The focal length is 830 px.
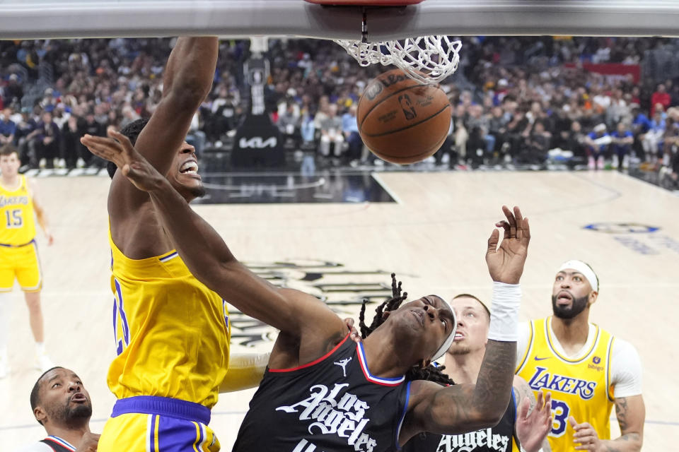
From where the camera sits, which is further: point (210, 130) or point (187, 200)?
point (210, 130)

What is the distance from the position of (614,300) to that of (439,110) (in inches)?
239

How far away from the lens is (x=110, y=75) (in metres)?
23.1

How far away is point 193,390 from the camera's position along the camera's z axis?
302cm

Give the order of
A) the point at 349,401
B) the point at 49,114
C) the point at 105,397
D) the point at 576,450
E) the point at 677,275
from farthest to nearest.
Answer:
the point at 49,114, the point at 677,275, the point at 105,397, the point at 576,450, the point at 349,401

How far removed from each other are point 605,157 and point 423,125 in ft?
52.4

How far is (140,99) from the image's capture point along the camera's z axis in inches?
789

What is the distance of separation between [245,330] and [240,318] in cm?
44

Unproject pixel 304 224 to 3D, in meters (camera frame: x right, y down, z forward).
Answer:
(-0.52, -0.03, 12.36)

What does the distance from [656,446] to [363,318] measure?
3023 millimetres

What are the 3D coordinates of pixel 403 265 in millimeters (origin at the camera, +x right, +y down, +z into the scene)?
(774, 475, 10086)

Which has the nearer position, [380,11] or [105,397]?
[380,11]

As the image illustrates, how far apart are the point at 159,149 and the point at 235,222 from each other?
9.77 meters

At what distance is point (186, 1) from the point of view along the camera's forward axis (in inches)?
93.2

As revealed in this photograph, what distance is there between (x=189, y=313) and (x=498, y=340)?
3.63ft

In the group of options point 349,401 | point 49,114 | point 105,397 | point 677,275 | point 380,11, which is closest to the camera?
point 380,11

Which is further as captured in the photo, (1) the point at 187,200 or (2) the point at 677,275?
(2) the point at 677,275

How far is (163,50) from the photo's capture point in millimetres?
24469

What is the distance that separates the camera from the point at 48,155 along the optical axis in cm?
1814

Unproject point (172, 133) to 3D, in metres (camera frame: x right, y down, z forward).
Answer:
(-0.55, -0.31, 2.77)

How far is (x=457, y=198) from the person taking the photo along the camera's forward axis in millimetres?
14539

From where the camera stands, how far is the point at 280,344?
9.62 ft

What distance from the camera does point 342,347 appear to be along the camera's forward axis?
2.95 meters
